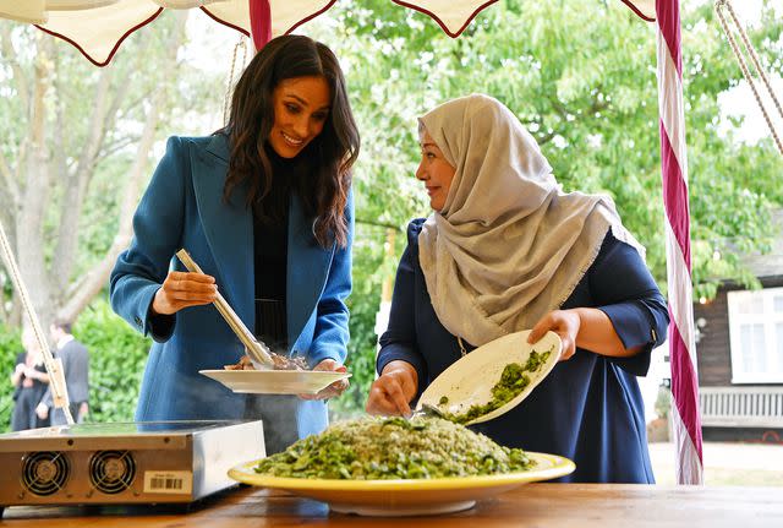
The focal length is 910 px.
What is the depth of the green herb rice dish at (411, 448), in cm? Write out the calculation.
Endpoints: (257, 465), (530, 458)
True size ≈ 37.0 cm
Size in pixels = sqrt((530 - 257)^2 + (465 - 458)^2) = 273 px
Distance = focal length * true size / size in pixels = 910 * 37.0 / 273 = 123.3 cm
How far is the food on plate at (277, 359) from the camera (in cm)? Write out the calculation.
Endpoints: (223, 367), (310, 367)
True size ≈ 17.7 cm
Size in pixels = 310 - 223 = 87 px
Distance = focal length * true size / size in pixels = 910 * 17.7 / 87 = 185.1 cm
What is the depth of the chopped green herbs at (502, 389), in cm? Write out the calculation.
Endpoints: (454, 422), (551, 351)
True size ≈ 21.6 cm
Size in pixels = sqrt((551 - 454)^2 + (422 - 351)^2) = 120 px
Distance = focal length * true size / size in pixels = 910 * 21.6 / 120 = 163.8 cm
